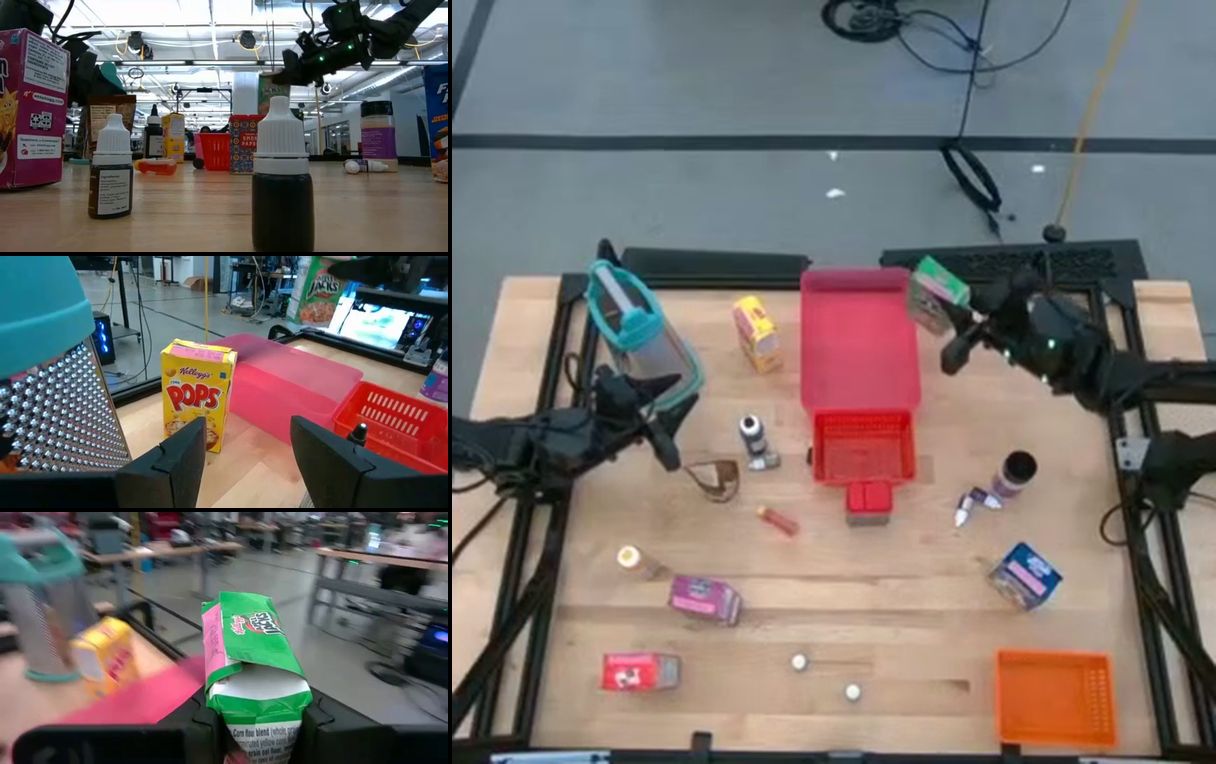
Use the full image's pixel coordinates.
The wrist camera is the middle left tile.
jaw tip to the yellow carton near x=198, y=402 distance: 15 cm
